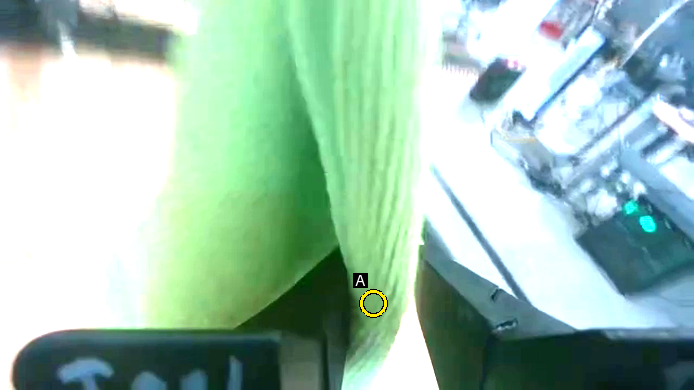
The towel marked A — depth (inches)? 3.3 inches
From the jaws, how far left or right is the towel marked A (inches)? Left: 0.2 inches
